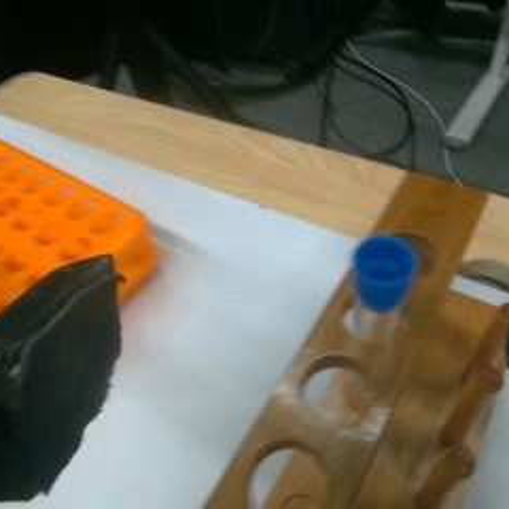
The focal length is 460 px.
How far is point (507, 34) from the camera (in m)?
1.332
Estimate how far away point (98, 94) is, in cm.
49.0
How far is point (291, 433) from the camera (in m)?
0.133
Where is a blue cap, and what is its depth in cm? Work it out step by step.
Pixel: (387, 259)
Edges: (387, 236), (387, 310)
Span in the image = 310 − 236 = 74 px
Real span ≈ 2.0 cm
Depth = focal length × real span / span in the image = 460 × 2.0 / 74 = 12.4 cm
